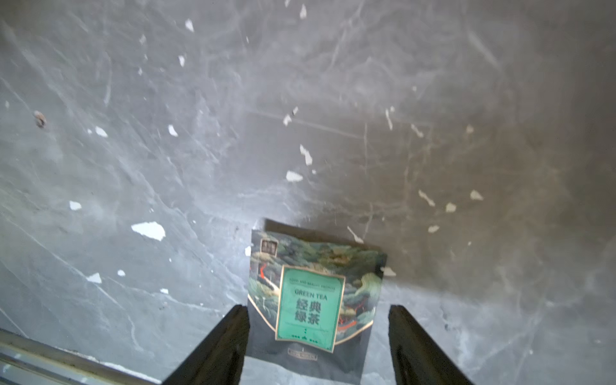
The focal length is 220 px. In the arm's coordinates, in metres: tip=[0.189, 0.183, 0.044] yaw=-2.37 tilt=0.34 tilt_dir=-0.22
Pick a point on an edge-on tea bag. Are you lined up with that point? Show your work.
Edge-on tea bag: at (313, 282)
Where the gripper would land: (326, 275)
Gap right in the image ~ -0.008 m
Gap up in the image ~ -0.005 m
Image right, in the arm's axes = (cos(yaw), sin(yaw)) = (cos(-2.37), sin(-2.37)) = (-0.717, -0.697)
Image up, in the arm's axes = (-sin(yaw), cos(yaw)) = (0.697, -0.717)
Move = gap right * image right + gap up * image up = -0.008 * (-0.717, -0.697) + (-0.005) * (0.697, -0.717) = (0.002, 0.009) m
New position = tip + move = (0.189, 0.183) + (0.002, 0.009) = (0.191, 0.192) m
Length of the move = sqrt(0.002**2 + 0.009**2) = 0.009 m
Lined up (within 0.02 m)? 0.009 < 0.02, so yes
